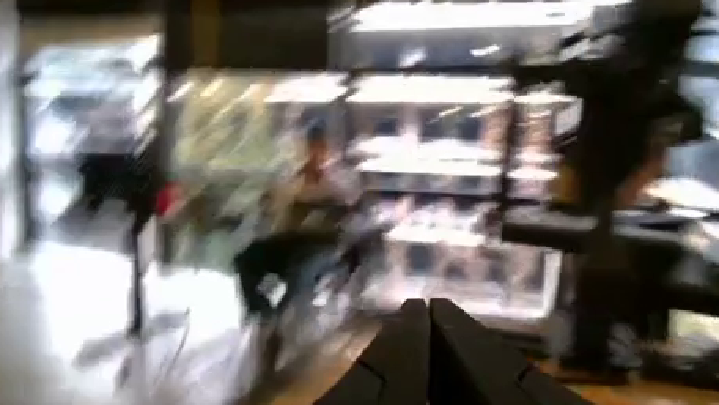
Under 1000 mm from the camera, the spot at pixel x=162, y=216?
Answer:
no
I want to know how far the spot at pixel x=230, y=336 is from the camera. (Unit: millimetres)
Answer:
3173 mm
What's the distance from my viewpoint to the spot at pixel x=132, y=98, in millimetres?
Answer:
3770 mm
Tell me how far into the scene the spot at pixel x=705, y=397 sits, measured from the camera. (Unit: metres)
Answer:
0.624 m
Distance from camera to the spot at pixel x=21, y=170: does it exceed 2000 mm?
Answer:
yes
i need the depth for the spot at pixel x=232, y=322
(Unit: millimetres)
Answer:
3383 mm
